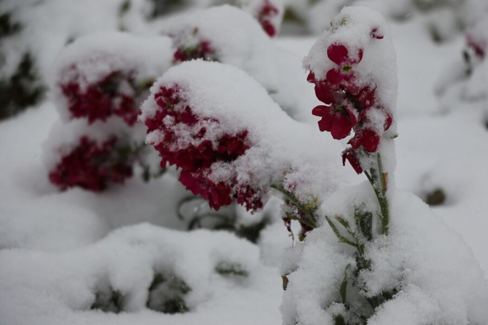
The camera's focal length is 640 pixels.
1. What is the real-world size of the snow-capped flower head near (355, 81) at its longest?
About 12.3 cm.
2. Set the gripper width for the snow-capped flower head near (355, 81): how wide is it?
About 6.4 cm.
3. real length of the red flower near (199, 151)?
About 12.9 cm.
